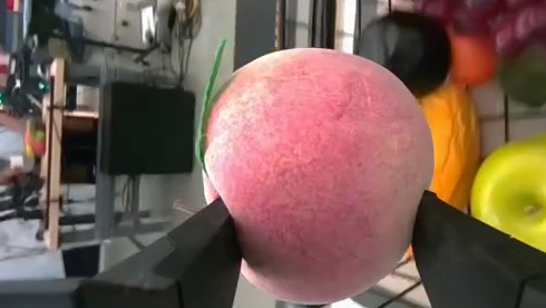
i need the depth for the surface at column 265, row 207
9 centimetres
i need the depth for the surface at column 145, row 220
302 centimetres
i need the depth for the surface at column 89, row 69
305 centimetres
i need the depth for the surface at column 149, row 37
295 centimetres
i need the depth for the surface at column 396, row 145
9 centimetres
i need the depth for the surface at column 162, row 155
245 centimetres
